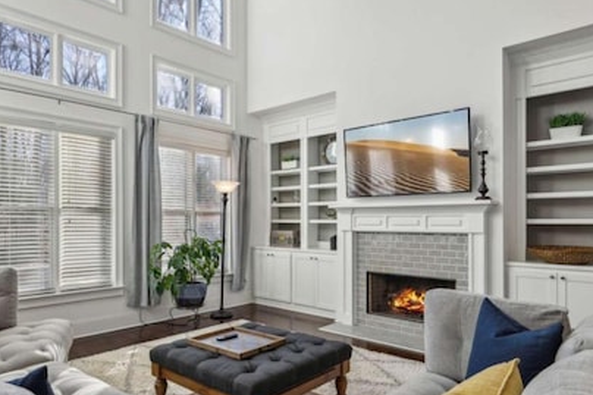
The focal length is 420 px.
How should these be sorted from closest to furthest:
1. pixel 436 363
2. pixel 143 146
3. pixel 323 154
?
pixel 436 363 → pixel 143 146 → pixel 323 154

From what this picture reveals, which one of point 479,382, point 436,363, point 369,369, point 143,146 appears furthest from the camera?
point 143,146

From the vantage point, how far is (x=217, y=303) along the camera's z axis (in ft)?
18.4

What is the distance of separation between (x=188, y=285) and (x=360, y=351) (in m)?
2.11

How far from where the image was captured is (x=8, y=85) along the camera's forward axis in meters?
3.84

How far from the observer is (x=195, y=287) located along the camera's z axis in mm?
4808

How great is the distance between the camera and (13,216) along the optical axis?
3.87 metres

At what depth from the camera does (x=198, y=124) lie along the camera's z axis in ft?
18.1

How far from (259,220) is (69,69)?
3.11 metres

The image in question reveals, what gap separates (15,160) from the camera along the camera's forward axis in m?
3.90

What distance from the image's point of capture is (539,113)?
4232 millimetres

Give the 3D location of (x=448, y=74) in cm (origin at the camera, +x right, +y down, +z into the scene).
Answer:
(148, -120, 437)

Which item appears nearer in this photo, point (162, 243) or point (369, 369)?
point (369, 369)

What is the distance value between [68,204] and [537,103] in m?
4.78

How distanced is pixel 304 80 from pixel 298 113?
0.54 meters

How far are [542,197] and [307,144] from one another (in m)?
2.91

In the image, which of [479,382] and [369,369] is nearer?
[479,382]

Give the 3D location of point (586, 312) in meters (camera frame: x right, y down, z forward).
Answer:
(2.32, 0.94, 3.50)

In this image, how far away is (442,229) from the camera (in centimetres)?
424

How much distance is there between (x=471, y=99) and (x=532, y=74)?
550 mm

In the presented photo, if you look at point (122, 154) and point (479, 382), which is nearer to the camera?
point (479, 382)

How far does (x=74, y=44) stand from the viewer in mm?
4427

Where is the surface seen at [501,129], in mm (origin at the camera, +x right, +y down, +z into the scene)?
(1840, -596, 4008)
